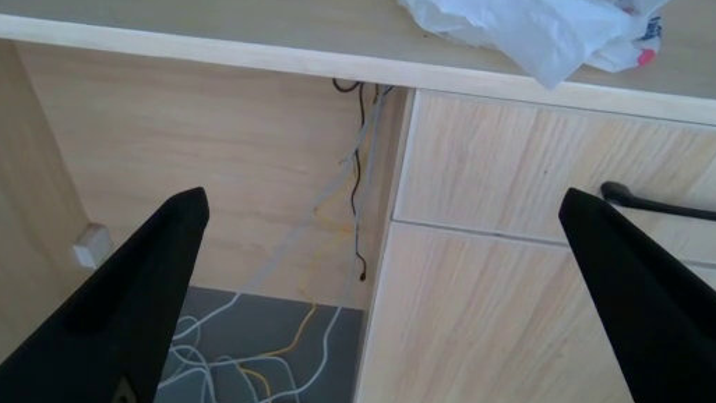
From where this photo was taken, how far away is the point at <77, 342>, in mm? The camera sees the point at <77, 342> at a depth of 72 mm.
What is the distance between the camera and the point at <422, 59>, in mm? Along the camera's viewing axis, the point at <422, 59> is 289 mm out.
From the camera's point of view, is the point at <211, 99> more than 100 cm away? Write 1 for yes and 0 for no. 0
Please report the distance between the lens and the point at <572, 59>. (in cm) The point at <572, 59> appears at a camera distance of 26.1 cm.
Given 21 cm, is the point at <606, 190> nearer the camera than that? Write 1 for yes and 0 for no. 0
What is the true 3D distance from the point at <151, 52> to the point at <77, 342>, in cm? The point at <77, 342> lies at a distance from the point at <151, 52> of about 27.6 cm.
